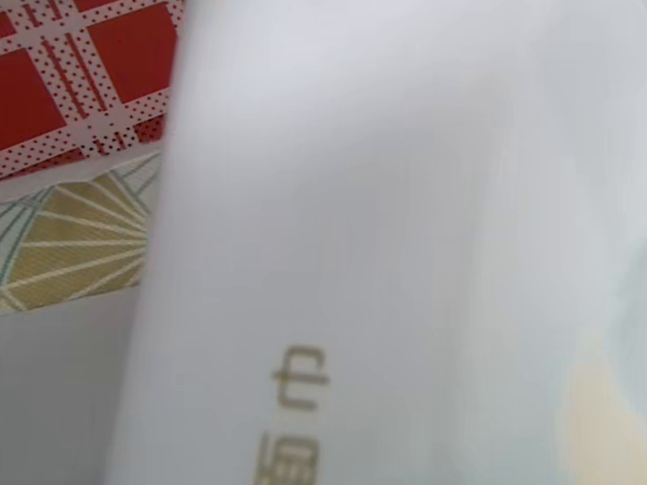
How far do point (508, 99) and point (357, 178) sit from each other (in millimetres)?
20

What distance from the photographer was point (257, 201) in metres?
0.073

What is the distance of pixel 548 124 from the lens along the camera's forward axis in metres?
0.066

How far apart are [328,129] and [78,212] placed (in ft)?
0.814

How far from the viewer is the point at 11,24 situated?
0.507m

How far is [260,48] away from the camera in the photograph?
7.6cm

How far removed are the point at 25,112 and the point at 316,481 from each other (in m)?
0.554

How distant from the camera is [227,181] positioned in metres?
0.075

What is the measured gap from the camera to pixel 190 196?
0.249ft

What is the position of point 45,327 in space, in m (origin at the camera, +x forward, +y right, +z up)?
(0.277, -0.114, -0.032)

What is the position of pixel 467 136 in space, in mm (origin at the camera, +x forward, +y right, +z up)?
(68, 17, 12)

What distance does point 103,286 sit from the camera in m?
0.285

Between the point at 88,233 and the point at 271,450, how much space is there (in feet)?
0.799

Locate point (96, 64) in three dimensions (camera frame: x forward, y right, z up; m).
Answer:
(0.546, -0.191, 0.145)

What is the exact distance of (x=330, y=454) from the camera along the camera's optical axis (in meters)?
0.067

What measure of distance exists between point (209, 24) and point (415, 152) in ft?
0.104

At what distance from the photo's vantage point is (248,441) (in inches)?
2.73
